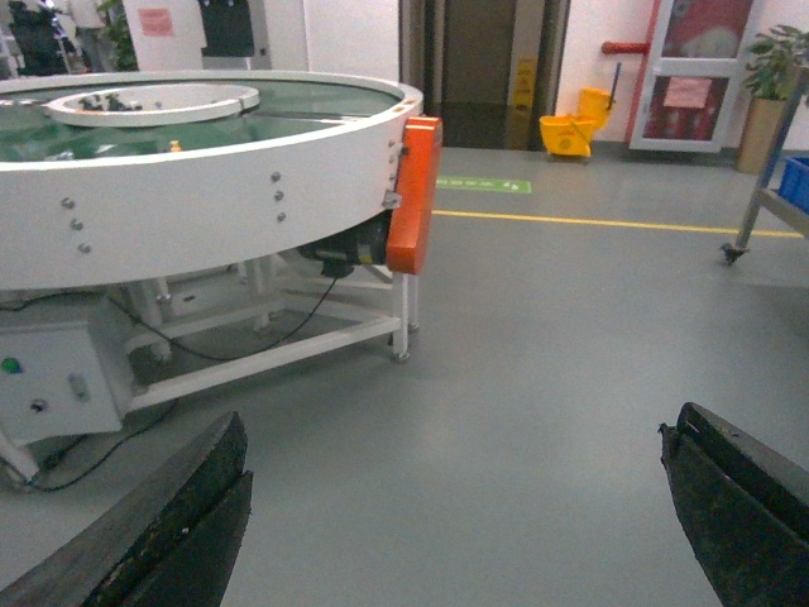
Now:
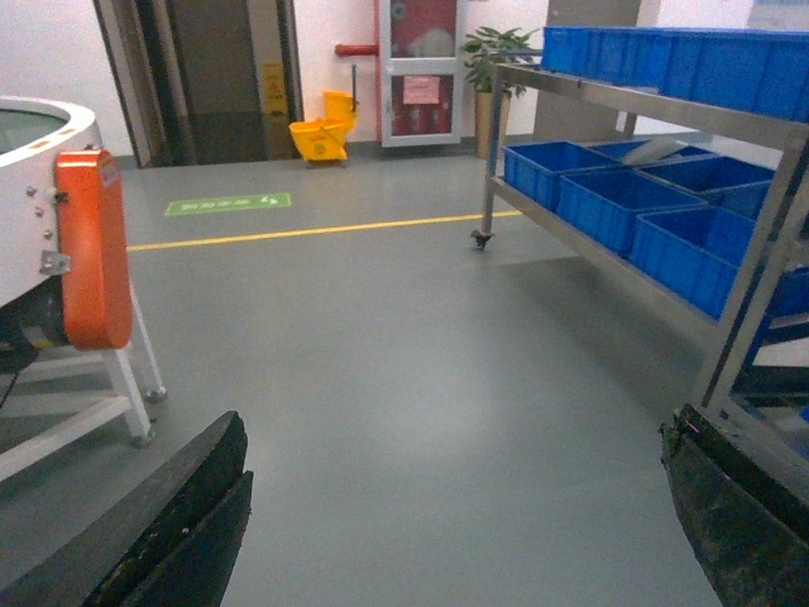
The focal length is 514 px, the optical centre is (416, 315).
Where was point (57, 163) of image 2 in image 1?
[406, 125]
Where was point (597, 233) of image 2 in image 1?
out of view
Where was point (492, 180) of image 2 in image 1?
[762, 191]
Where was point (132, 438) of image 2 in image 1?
[393, 354]
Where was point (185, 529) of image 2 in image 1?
on the gripper
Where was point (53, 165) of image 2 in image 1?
[404, 126]
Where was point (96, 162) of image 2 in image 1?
[434, 127]
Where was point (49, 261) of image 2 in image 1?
[388, 197]
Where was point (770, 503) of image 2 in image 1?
on the gripper
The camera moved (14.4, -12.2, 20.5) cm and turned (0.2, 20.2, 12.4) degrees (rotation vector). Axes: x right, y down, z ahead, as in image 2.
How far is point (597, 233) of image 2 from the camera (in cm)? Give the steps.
Match in image 1: out of view, so can't triangulate
Depth ≈ 177.2 cm
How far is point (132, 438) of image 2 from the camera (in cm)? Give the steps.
Match in image 1: (393, 354)
Lens distortion: small
With the camera's turn undone = (393, 354) rotated by (-0.2, -20.2, -12.4) degrees = (212, 384)
Disparity in x = 212 - 132 = 80 px
Pixels from centre = 212 - 416 = -204 px
Depth = (focal length · move right - pixels from centre · move ahead) / disparity = (514 · 14.4 - (-204) · 20.5) / 80 = (7401.6 - (-4182)) / 80 = 11583.6 / 80 = 144.8 cm
